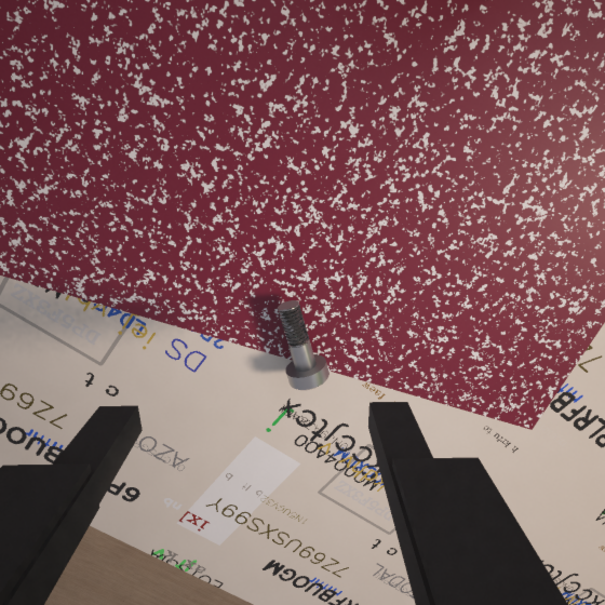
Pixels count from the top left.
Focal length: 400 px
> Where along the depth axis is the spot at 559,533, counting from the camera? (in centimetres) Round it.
28
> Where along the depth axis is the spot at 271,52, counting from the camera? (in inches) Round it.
7
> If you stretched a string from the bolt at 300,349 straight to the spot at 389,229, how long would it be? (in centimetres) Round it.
8
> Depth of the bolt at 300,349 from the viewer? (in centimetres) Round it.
20
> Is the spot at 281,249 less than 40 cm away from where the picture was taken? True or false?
true
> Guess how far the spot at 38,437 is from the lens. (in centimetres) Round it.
25
